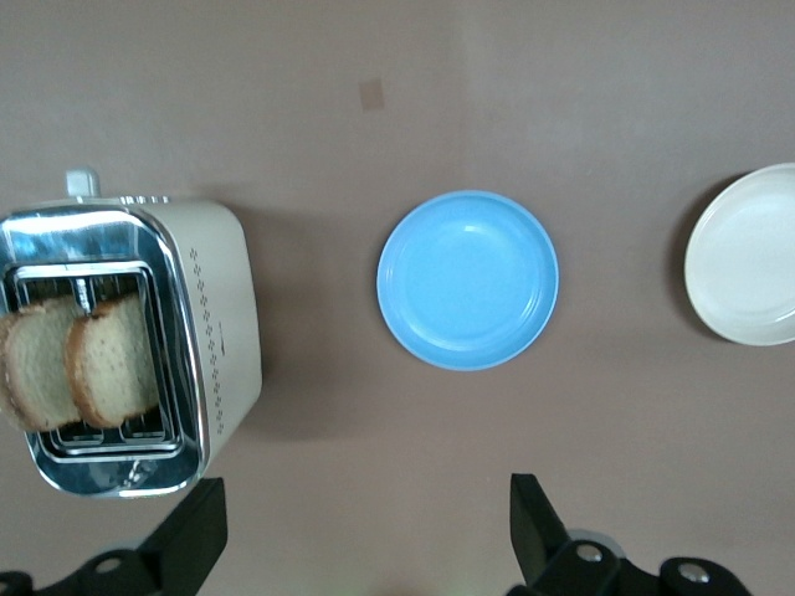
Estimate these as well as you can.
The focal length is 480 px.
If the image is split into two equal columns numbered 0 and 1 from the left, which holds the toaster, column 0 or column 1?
Column 0
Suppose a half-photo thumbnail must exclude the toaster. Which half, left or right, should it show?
Right
